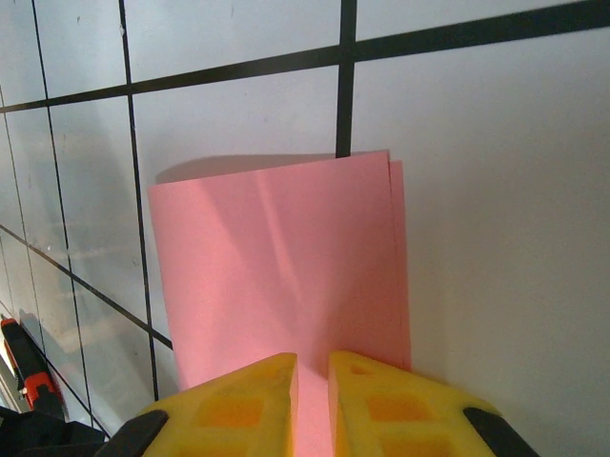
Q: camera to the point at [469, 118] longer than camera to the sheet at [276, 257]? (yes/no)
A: No.
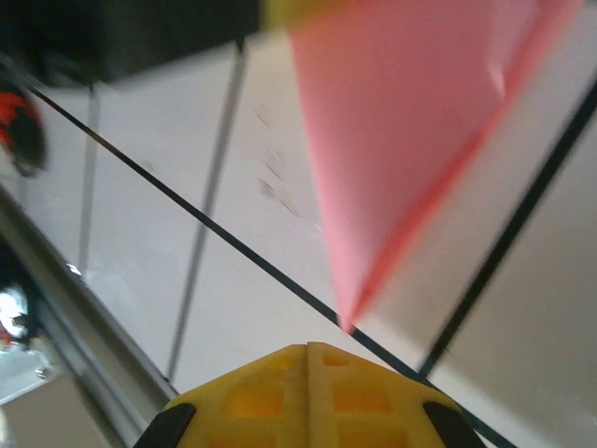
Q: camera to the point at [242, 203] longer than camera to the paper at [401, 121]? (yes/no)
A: Yes.
